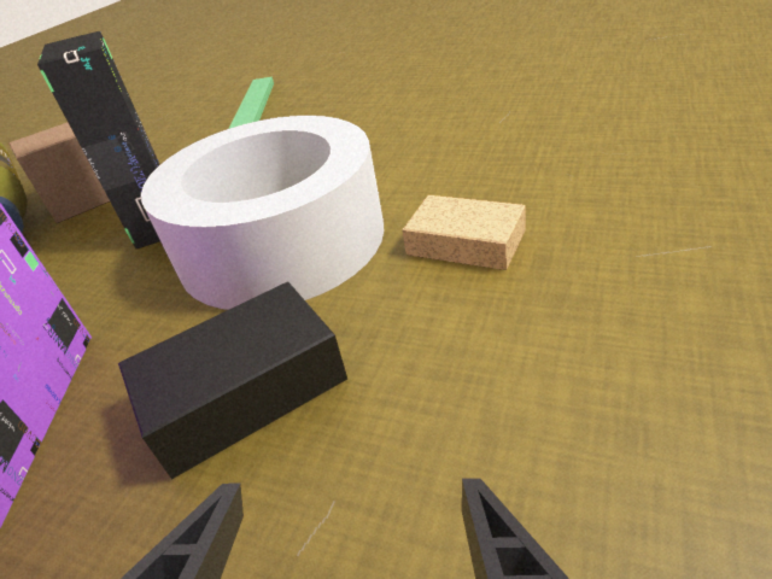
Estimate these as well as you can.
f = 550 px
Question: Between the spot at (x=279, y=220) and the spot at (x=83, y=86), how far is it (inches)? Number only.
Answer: 5.0

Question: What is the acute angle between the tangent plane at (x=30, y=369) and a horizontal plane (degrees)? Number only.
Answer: 90

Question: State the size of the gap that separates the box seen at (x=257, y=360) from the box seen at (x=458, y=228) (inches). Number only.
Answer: 2.6

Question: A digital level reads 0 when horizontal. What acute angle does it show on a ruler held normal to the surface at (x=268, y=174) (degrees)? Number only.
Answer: 0

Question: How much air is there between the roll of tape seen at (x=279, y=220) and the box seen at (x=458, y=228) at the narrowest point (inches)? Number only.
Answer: 0.7

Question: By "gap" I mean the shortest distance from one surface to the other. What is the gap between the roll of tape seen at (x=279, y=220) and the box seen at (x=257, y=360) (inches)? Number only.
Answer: 0.7

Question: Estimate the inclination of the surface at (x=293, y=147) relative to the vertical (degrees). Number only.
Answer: 0

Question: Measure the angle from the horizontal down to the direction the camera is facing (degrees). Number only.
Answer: 39

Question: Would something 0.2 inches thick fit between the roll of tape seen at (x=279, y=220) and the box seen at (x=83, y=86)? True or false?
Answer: True

